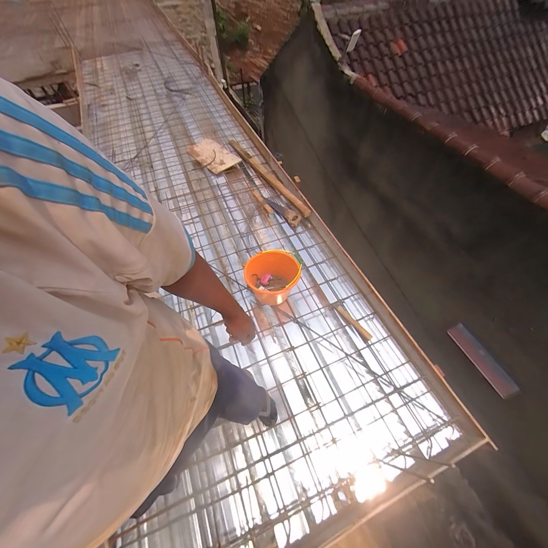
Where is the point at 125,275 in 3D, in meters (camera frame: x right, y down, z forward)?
(-0.131, 0.002, 0.208)

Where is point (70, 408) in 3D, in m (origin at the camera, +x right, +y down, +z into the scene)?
(-0.139, 0.092, 0.161)

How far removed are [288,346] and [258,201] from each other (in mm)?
1199

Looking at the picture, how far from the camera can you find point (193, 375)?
1.399 feet

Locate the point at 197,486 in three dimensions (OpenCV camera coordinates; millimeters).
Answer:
(-327, 913, 1013)

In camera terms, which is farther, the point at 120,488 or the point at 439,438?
the point at 439,438

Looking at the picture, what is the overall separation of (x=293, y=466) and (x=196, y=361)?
3.062 feet

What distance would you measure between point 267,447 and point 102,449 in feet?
3.53

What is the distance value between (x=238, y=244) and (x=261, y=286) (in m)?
0.48

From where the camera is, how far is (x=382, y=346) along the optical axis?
133.2 cm

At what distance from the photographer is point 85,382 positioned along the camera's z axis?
0.546 ft

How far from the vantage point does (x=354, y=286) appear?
59.06 inches

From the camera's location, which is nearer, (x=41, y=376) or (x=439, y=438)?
(x=41, y=376)

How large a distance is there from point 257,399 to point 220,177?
1913mm

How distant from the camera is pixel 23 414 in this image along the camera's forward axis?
14.0 centimetres

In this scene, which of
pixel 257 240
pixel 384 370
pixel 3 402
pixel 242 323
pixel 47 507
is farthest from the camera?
pixel 257 240

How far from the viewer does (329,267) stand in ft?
5.38

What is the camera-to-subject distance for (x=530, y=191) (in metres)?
1.84

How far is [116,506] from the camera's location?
0.846 ft

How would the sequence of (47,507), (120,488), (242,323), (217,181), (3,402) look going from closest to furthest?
(3,402) < (47,507) < (120,488) < (242,323) < (217,181)

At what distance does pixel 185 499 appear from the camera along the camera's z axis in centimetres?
98.1

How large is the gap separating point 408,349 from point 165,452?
127.3 centimetres

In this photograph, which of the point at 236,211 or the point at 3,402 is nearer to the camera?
the point at 3,402
